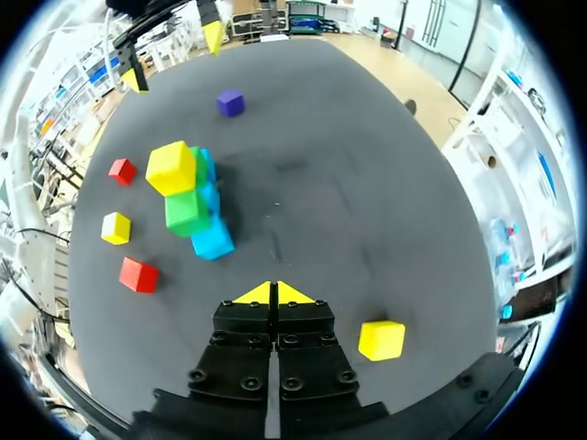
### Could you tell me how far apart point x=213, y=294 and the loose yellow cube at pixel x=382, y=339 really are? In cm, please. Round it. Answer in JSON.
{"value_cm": 16}

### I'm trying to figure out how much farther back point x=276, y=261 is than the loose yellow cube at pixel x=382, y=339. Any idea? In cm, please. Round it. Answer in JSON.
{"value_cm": 6}

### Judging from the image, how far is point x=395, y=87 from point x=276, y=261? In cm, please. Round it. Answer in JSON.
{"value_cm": 248}

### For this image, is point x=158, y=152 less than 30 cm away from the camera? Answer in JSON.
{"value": true}

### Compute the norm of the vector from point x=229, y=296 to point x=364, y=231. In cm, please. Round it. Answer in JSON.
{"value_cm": 15}

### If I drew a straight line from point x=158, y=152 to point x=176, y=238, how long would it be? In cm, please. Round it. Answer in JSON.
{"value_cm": 10}

